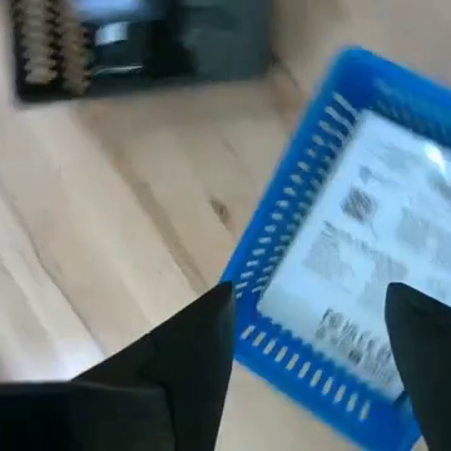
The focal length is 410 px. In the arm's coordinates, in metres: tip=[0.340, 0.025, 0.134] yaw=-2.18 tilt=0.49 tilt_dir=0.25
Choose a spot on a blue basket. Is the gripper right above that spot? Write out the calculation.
Blue basket: pixel (421, 226)
Going straight down, the gripper lands at: (369, 261)
Gap right in the picture ≈ 0.023 m
Gap up in the picture ≈ 0.017 m
Picture right, in the arm's axes = (cos(yaw), sin(yaw)) = (cos(-2.18), sin(-2.18)) = (-0.572, -0.820)
Picture up, in the arm's axes = (-sin(yaw), cos(yaw)) = (0.820, -0.572)
Move = gap right * picture right + gap up * picture up = 0.023 * (-0.572, -0.820) + 0.017 * (0.820, -0.572) = (0.001, -0.029) m
Target = tip + move = (0.340, 0.025) + (0.001, -0.029) = (0.341, -0.004) m
Distance to move = sqrt(0.001^2 + (-0.029)^2) = 0.029 m
Lined up (within 0.02 m)? 0.029 >= 0.02, so no
